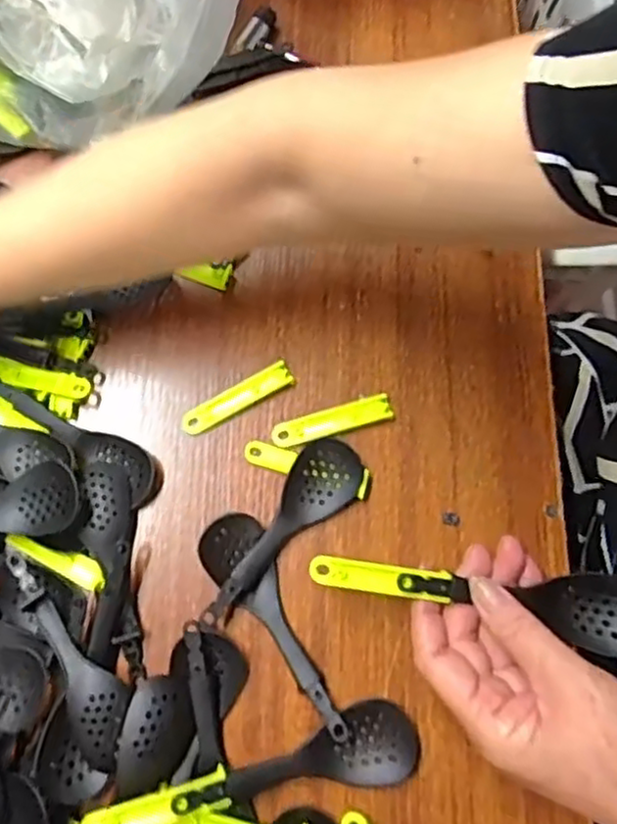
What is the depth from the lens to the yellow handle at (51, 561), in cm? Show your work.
Opposite edges: (8, 535), (104, 587)
Real span across the line of sight ≈ 6.4 cm
Span in pixels = sqrt((104 - 8)^2 + (587 - 535)^2) = 109 px
Focal length ≈ 670 px
Distance from the camera = focal length * real span / span in pixels = 670 * 6.4 / 109 = 39.3 cm
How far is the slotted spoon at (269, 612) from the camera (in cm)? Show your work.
Opposite edges: (238, 512), (335, 738)
Real span across the line of sight ≈ 14.1 cm
Span in pixels = sqrt((335 - 238)^2 + (738 - 512)^2) = 246 px
Distance from the camera = focal length * real span / span in pixels = 670 * 14.1 / 246 = 38.4 cm
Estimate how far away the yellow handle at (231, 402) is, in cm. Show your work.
Opposite edges: (181, 430), (290, 369)
Real span across the line of sight ≈ 8.0 cm
Span in pixels = sqrt((290 - 181)^2 + (430 - 369)^2) = 125 px
Distance from the camera = focal length * real span / span in pixels = 670 * 8.0 / 125 = 42.9 cm
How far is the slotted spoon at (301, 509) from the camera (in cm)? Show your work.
Opposite edges: (331, 438), (216, 626)
Real span across the line of sight ≈ 13.2 cm
Span in pixels = sqrt((331 - 216)^2 + (626 - 438)^2) = 220 px
Distance from the camera = focal length * real span / span in pixels = 670 * 13.2 / 220 = 40.2 cm
